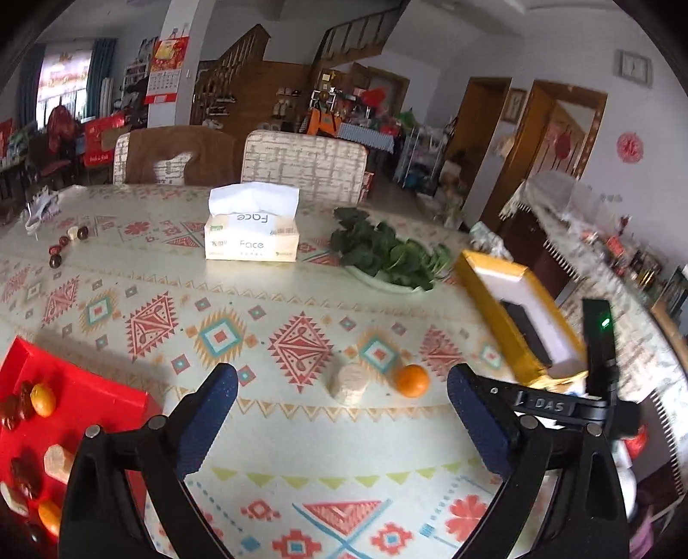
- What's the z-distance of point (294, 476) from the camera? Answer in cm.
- 18 centimetres.
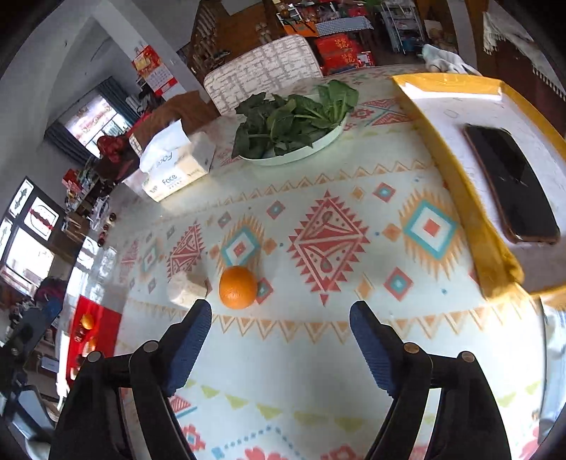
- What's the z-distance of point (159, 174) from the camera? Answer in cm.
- 33 centimetres.
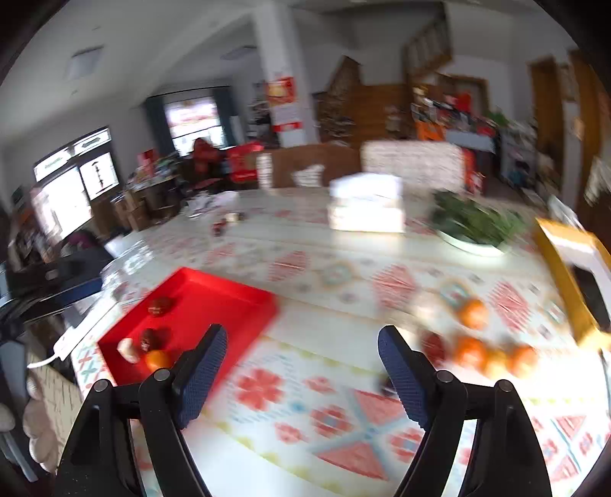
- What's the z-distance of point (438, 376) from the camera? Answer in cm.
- 7 centimetres.
